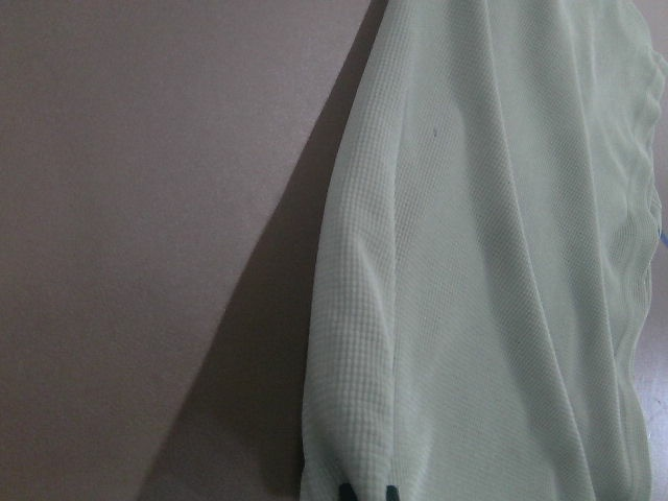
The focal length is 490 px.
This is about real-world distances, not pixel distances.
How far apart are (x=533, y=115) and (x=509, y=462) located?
0.215 m

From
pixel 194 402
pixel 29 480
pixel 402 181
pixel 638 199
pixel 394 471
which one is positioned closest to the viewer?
pixel 29 480

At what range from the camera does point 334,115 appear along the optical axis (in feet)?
0.701

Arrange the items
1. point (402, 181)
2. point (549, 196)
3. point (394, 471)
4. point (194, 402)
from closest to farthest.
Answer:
point (194, 402) < point (394, 471) < point (402, 181) < point (549, 196)

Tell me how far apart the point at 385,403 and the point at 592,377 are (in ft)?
0.761

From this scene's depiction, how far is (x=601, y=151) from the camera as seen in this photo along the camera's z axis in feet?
1.260

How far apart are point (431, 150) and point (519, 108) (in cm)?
10.0

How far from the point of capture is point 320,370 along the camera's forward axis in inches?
6.51

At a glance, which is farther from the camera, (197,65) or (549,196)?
(549,196)

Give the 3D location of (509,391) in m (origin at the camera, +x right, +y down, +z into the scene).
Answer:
(0.098, 0.078, 0.272)

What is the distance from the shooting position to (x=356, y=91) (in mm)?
224

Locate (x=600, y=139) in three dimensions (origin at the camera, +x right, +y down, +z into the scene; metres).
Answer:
(0.212, -0.091, 0.385)

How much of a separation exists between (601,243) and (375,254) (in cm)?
25.9

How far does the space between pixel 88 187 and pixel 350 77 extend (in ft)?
0.416

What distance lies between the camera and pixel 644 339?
407 mm

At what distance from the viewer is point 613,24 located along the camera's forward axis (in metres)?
0.434

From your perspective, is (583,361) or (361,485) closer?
(361,485)

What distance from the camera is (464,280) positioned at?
0.257m

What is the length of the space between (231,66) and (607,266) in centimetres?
32.0

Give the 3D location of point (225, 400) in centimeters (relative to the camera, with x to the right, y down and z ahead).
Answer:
(-3.8, 5.1, 16.8)

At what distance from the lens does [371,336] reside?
0.168m

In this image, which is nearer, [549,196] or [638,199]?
[549,196]

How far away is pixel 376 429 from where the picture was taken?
0.154 metres
